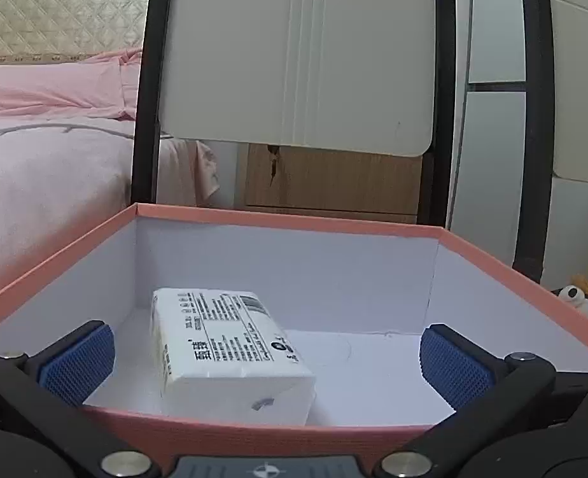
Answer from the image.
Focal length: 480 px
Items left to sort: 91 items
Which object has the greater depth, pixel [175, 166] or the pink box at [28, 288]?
Pixel [175, 166].

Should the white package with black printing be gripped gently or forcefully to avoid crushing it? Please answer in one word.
Gently

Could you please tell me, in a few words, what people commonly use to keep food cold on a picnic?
A cooler with ice packs

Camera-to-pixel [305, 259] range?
About 45.1 centimetres.

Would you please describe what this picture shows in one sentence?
A gripper with two blue-padded fingers faces an open, pink-rimmed box holding a white printed package, with a bed, a folding chair and wooden furniture behind it.

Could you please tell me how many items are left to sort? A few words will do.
91 items

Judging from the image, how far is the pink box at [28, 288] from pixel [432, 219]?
About 41.1 centimetres.

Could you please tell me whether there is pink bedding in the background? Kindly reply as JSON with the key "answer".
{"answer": "yes"}

